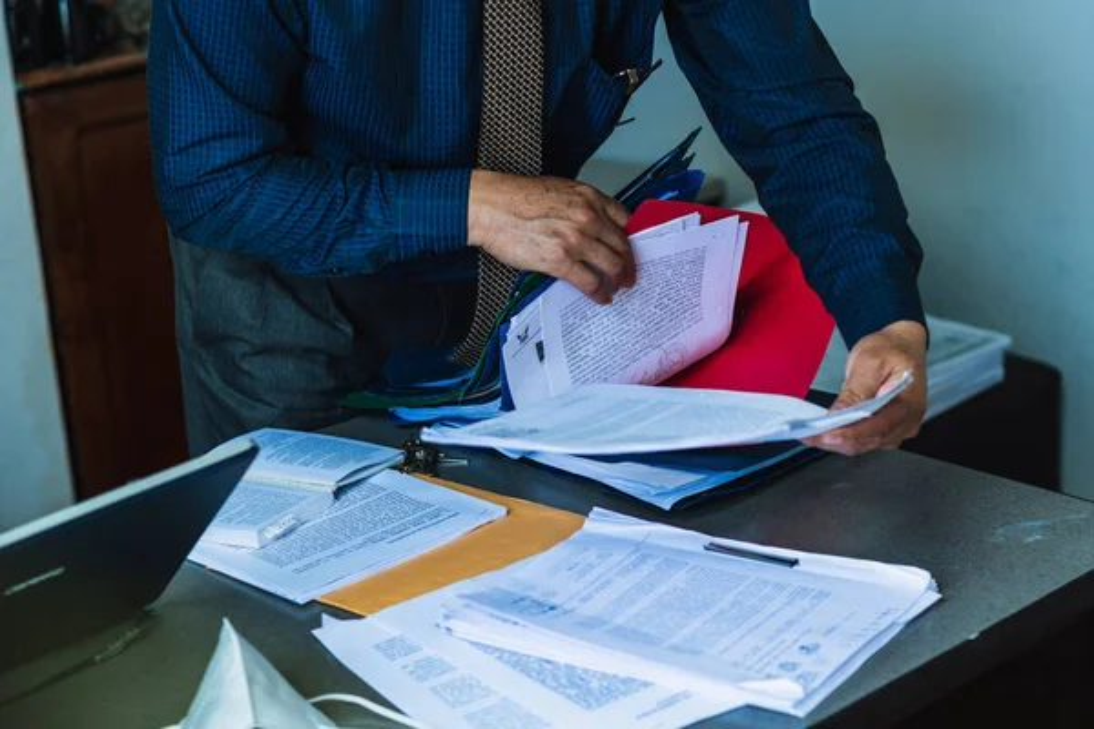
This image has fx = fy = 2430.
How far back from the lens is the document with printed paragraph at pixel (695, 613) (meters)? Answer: 1.55 m
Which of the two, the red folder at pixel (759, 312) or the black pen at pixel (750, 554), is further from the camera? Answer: The red folder
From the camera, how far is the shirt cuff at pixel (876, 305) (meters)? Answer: 1.85 m
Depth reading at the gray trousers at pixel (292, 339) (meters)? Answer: 2.02 m
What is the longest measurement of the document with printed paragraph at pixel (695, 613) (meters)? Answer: 0.31 m
